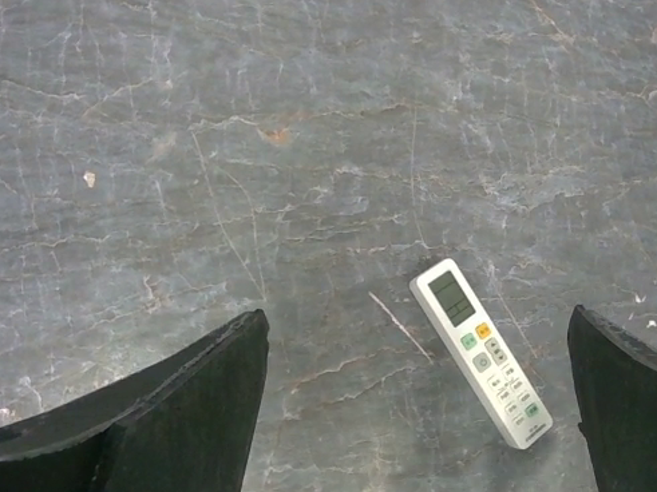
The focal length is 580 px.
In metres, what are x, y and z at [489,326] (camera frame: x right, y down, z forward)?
(0.119, 0.060, 0.415)

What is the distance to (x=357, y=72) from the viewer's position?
18.01 inches

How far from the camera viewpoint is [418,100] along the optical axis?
0.463 metres

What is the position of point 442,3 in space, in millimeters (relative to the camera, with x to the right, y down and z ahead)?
(98, -209, 488)

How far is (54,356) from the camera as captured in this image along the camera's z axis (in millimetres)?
378

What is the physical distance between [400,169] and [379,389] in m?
0.168

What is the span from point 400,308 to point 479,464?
0.426ft

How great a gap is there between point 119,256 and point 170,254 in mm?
30

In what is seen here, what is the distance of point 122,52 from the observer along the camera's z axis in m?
0.426

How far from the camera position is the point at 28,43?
16.35 inches

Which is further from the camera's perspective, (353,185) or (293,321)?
(353,185)

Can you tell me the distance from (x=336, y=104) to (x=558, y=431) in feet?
1.012

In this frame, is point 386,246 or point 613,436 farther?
point 386,246

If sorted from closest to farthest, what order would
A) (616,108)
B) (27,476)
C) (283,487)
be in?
1. (27,476)
2. (283,487)
3. (616,108)

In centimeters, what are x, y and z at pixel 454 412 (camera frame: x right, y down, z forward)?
(9.3, 12.3, 41.6)

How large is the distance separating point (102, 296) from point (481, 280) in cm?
26.5

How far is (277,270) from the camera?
0.414 m

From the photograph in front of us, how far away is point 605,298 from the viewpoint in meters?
0.460

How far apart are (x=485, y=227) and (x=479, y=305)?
0.228 feet

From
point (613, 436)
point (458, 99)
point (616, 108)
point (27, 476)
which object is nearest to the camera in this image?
point (27, 476)

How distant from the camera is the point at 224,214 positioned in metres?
0.415

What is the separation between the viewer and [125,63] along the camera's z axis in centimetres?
42.4

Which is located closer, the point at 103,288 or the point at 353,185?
the point at 103,288
